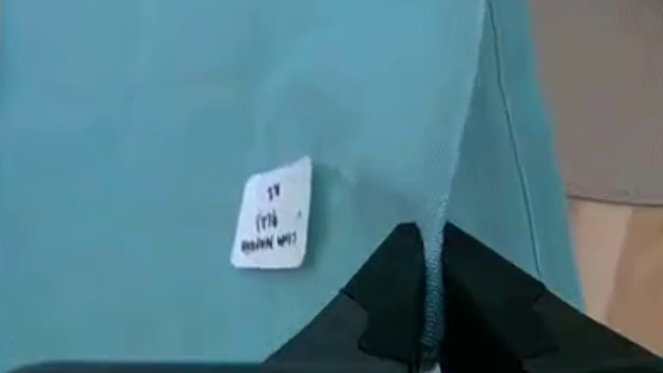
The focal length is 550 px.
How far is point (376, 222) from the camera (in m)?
0.205
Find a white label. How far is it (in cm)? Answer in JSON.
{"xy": [272, 222], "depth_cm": 20.9}
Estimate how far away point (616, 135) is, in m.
0.211
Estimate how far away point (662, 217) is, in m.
0.203
